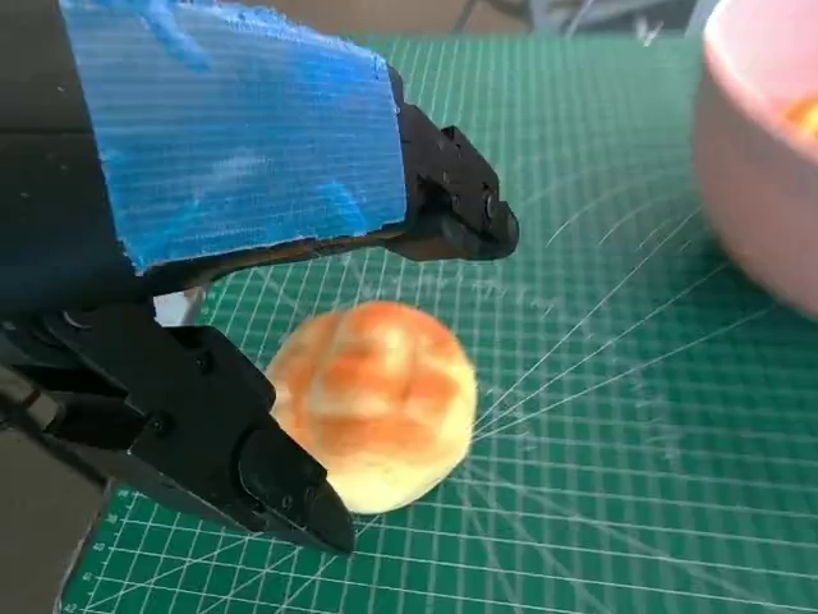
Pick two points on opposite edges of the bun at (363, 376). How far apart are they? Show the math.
Physical span ≈ 7.4 cm
Endpoints: (315, 316), (445, 477)
Apparent span = sqrt((445 - 315)^2 + (477 - 316)^2) = 207 px
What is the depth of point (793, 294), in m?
0.18
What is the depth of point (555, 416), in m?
0.20
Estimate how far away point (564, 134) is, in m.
0.31
